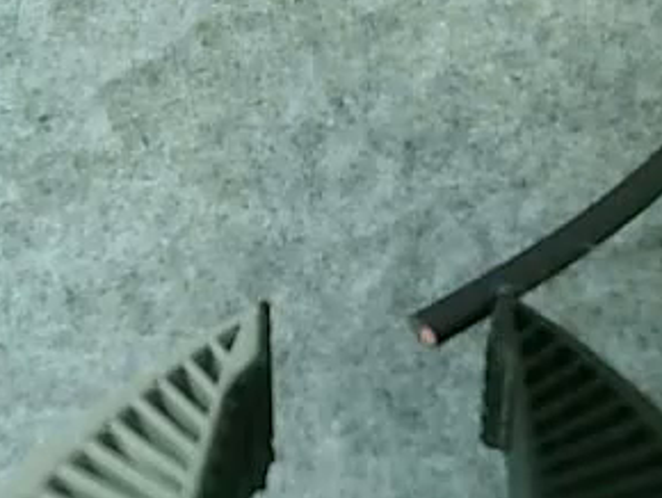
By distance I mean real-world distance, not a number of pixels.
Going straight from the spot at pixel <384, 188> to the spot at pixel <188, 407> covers 6.5 cm.
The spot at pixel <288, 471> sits 15.8 cm from the camera.
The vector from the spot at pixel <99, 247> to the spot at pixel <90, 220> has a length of 0.5 cm.
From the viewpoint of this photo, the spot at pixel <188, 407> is 10.7 cm away.
